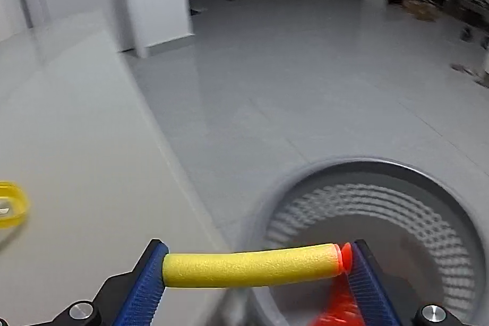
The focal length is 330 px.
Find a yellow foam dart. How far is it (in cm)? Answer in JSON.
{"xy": [249, 264], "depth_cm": 11.2}
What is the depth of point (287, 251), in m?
0.12
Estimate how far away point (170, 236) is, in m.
0.28
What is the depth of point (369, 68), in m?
2.04
